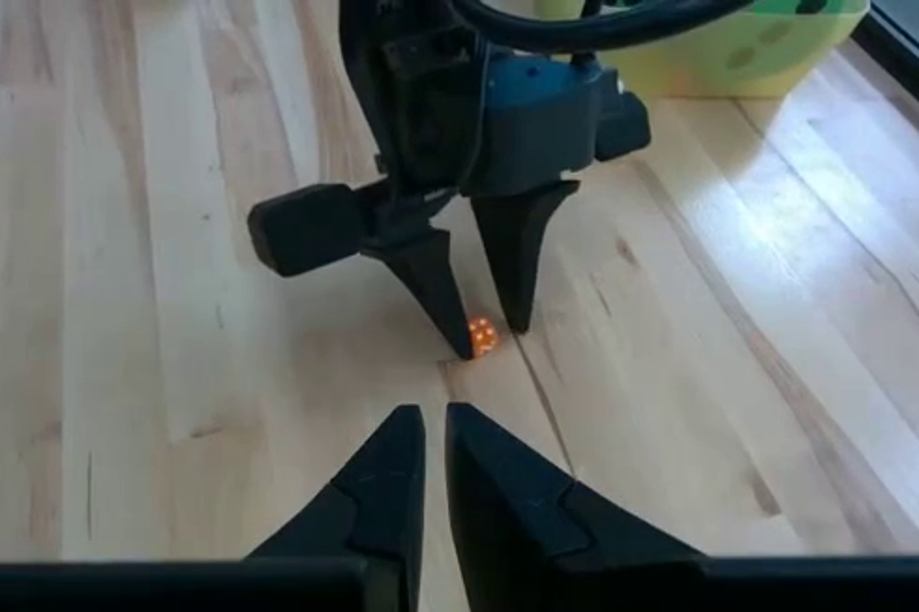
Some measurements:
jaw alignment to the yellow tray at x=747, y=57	221mm to the right and 86mm up
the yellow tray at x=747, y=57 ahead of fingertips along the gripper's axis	332mm
